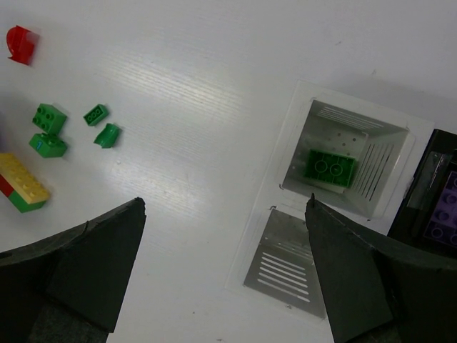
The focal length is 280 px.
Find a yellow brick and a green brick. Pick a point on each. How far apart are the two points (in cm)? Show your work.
Yellow brick: pixel (15, 173), depth ~ 40.8 cm
Green brick: pixel (50, 119), depth ~ 38.9 cm
Gap across the image ~ 9.9 cm
Depth gap = 40.8 - 38.9 = 1.9 cm
Total distance = sqrt(gap across the image**2 + depth gap**2) = sqrt(9.9**2 + 1.9**2) = 10.1 cm
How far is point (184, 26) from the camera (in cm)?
36.2
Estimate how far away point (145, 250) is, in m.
0.40
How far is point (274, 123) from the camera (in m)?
0.35
